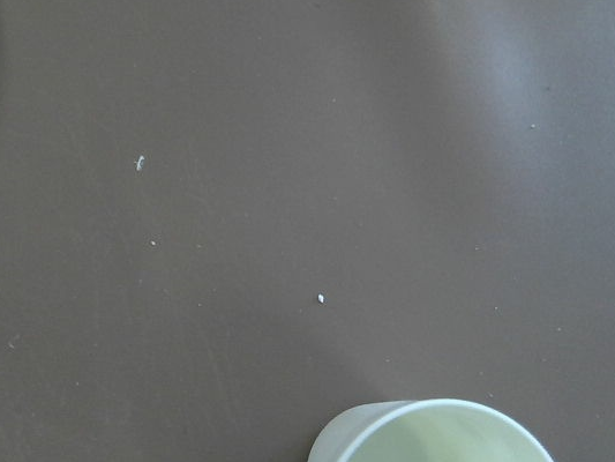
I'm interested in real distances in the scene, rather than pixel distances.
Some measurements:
The spot at pixel column 532, row 119 lies at a distance from the spot at pixel column 492, row 196 of about 5cm.
The spot at pixel column 357, row 107 and the spot at pixel column 122, row 417 differ in depth, and the closer of them is the spot at pixel column 122, row 417.
Seen from the camera, the spot at pixel column 308, row 223 lies at a depth of 24cm.
The spot at pixel column 334, row 292 lies at roughly 24cm from the camera.
The range from the camera to the spot at pixel column 532, row 119 is 27cm.
